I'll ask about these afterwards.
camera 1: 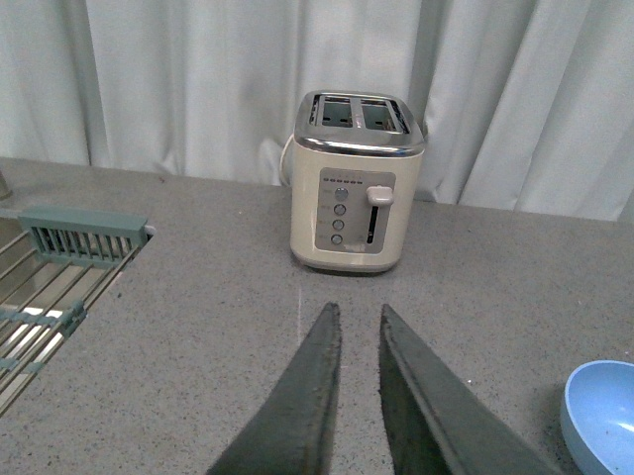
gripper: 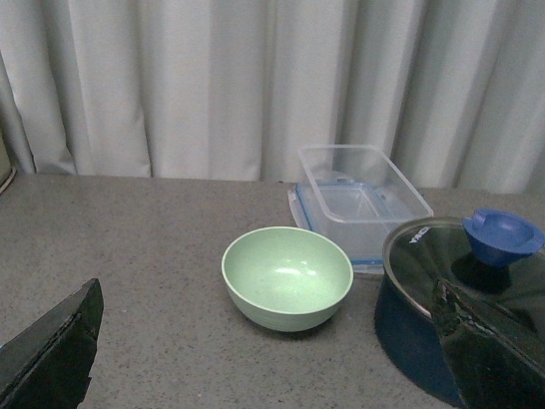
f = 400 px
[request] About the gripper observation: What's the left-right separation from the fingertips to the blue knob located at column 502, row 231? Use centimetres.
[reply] Right 22.6 centimetres.
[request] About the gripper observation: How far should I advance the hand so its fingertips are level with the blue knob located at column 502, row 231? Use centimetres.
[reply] 20.1 centimetres.
